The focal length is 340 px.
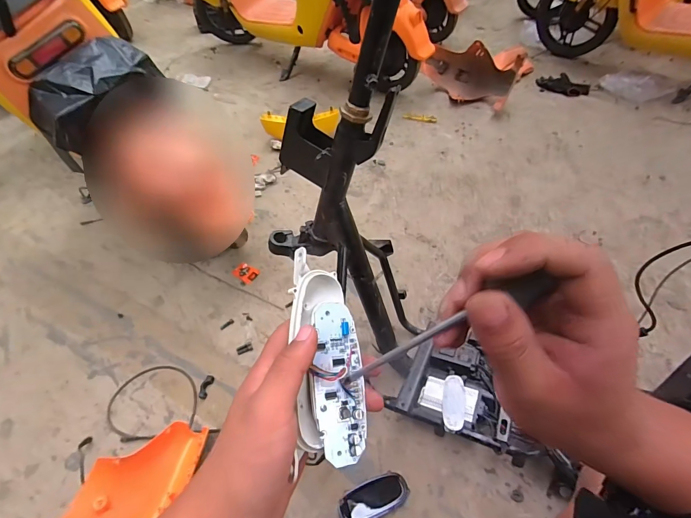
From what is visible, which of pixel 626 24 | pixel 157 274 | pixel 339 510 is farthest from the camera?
pixel 626 24

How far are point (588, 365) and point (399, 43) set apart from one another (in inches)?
66.59

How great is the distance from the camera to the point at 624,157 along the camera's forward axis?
1.349 m

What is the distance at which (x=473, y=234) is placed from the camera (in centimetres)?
109.8

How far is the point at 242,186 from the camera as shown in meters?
0.857

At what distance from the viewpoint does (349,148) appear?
488 millimetres

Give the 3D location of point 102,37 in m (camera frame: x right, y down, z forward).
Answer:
(-0.488, -0.445, 0.692)

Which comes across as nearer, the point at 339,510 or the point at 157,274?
the point at 339,510

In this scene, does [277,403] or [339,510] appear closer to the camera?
[277,403]

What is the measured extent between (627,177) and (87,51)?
168.8 cm

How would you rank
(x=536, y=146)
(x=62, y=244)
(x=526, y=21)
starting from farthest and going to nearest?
(x=526, y=21) > (x=536, y=146) > (x=62, y=244)

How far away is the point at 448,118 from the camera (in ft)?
5.206

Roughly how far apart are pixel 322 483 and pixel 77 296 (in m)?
0.842

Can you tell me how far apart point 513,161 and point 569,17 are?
1.114m

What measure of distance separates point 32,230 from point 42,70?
0.738 metres

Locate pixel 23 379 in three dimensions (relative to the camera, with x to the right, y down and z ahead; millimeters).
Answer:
(-763, 284, 815)

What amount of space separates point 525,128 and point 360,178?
2.725 feet

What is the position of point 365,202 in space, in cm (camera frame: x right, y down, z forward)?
(7.1, -19.7, 119.7)

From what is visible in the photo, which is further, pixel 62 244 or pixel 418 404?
pixel 62 244

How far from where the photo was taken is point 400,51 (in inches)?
60.88

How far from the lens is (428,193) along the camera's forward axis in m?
1.239

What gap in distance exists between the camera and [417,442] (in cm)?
69.9

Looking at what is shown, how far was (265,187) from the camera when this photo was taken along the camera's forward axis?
49.42 inches
